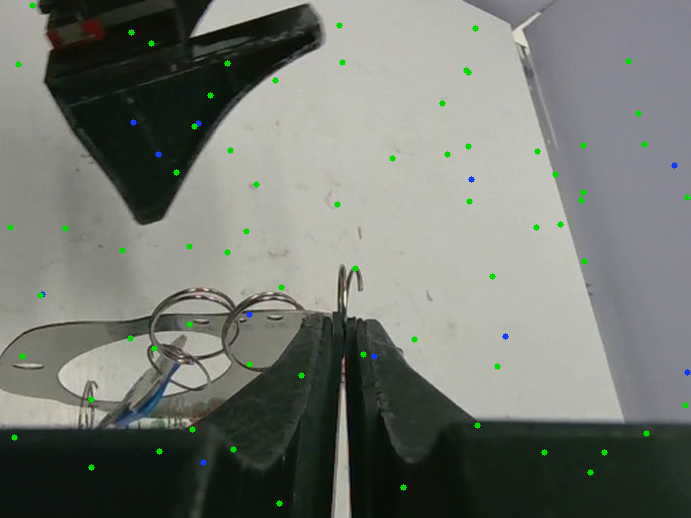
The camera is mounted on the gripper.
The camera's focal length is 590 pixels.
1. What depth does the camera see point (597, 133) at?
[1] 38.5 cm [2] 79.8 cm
2
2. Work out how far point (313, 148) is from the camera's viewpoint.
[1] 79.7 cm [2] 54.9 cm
2
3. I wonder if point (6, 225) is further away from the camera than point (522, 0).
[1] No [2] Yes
1
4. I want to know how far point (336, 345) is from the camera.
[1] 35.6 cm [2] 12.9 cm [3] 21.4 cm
2
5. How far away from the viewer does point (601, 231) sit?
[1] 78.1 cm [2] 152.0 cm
1
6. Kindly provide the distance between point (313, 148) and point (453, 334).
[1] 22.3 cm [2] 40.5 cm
1
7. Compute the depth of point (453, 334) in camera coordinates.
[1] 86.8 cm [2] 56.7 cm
2
